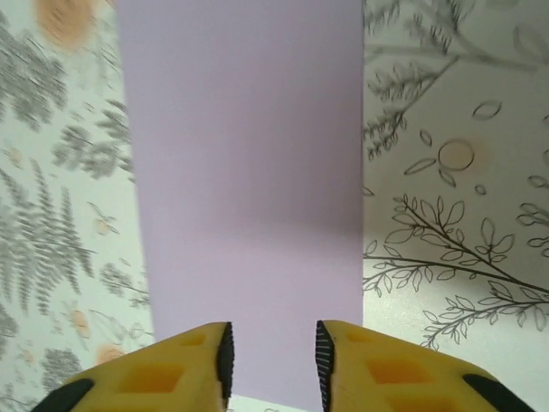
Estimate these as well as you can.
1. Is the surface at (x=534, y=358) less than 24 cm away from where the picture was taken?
Yes
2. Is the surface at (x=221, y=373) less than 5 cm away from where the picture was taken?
No
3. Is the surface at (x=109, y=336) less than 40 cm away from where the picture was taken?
Yes
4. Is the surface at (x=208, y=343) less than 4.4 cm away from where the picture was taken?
No
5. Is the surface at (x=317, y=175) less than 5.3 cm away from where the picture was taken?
No
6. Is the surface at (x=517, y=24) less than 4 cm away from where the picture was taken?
No
